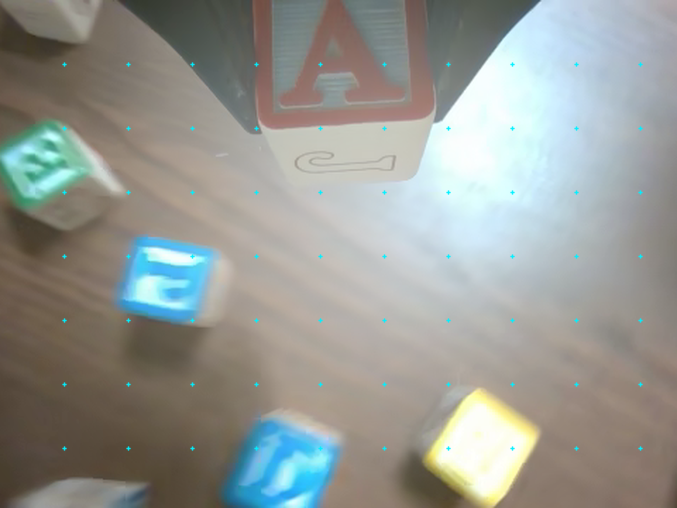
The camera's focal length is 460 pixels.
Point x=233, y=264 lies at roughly 8.2 in from the camera.
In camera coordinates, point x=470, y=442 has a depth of 6.4 in.
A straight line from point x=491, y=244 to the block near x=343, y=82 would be 6.0 in long.
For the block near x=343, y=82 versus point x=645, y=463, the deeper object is point x=645, y=463.
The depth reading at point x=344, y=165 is 3.9 in.
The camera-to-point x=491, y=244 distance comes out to 8.4 in.
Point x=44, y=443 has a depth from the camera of 7.5 in.
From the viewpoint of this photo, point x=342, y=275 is 8.2 in away.
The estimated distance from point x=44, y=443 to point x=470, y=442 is 6.8 in.
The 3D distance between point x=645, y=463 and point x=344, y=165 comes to 7.6 in.
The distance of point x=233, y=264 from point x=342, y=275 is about 1.9 in.
